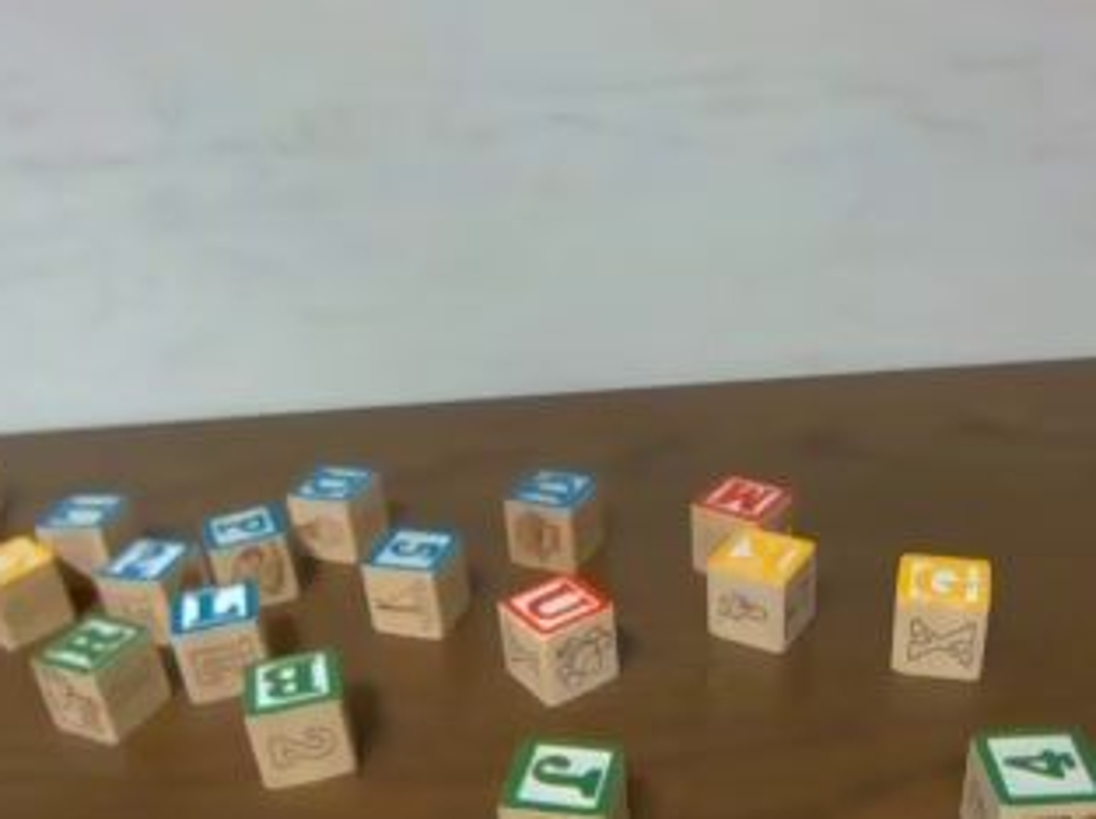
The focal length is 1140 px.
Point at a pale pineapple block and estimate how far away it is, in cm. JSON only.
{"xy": [761, 565], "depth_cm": 40.2}
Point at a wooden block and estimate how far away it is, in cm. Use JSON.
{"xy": [562, 621], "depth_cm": 38.4}
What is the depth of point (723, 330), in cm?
60.9
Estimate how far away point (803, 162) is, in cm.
56.4
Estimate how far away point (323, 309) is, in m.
0.60
